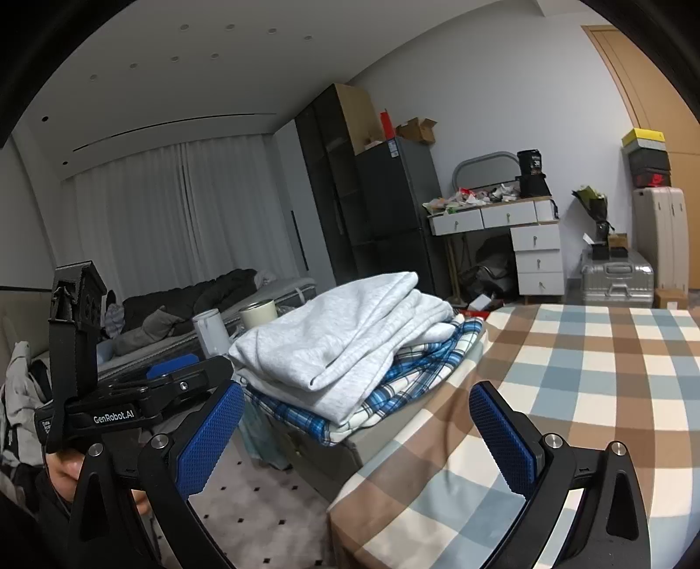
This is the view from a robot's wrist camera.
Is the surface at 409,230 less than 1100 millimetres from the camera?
No
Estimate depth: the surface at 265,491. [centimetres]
64.1
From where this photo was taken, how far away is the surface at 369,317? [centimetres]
35.6
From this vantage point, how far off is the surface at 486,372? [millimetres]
345
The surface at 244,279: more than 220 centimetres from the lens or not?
No
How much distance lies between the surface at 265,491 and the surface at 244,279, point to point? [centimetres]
141.4
